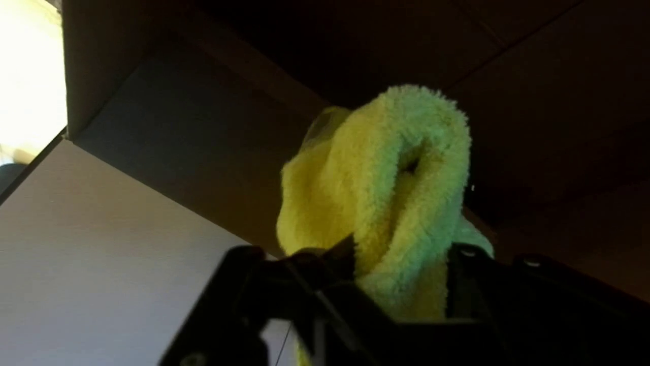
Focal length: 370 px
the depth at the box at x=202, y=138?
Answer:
approx. 38.4 cm
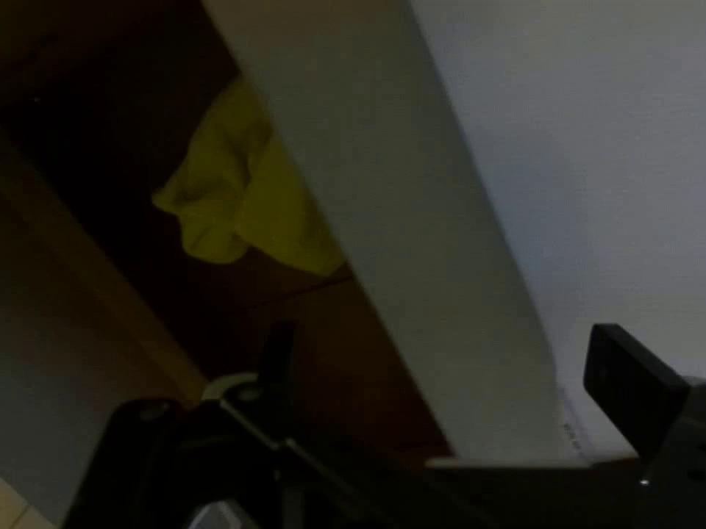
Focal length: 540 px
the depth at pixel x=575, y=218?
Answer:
approx. 46.3 cm
